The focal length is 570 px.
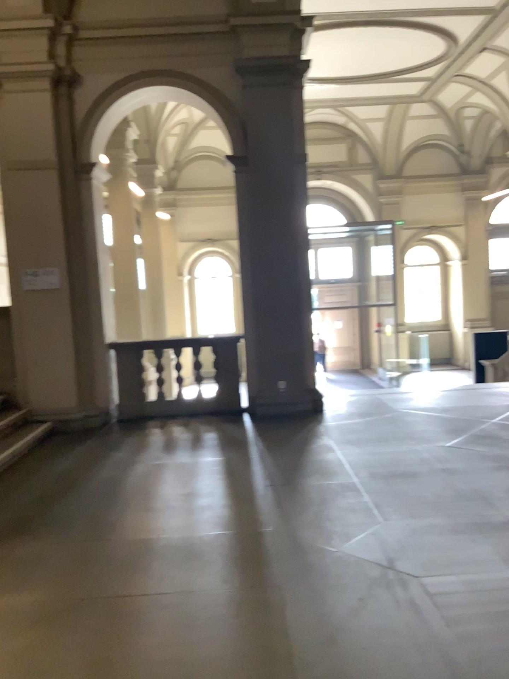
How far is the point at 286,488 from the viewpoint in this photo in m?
4.41

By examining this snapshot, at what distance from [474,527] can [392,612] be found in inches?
43.7

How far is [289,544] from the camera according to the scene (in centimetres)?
346

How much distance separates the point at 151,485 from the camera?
4.63 meters

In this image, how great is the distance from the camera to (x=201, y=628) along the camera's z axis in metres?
2.64

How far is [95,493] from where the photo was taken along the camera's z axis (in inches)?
177

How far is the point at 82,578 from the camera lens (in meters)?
3.17

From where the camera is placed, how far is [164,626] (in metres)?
2.68

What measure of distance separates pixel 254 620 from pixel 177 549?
3.01ft

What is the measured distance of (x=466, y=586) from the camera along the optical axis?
9.45ft

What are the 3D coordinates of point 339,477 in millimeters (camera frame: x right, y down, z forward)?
(690, 1166, 4566)

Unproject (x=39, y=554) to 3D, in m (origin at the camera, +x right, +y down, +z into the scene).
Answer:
(-1.31, 1.36, 3.49)

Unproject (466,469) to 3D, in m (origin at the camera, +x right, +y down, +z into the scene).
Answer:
(1.70, 1.10, 4.54)

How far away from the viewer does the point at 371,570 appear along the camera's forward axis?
3.08m
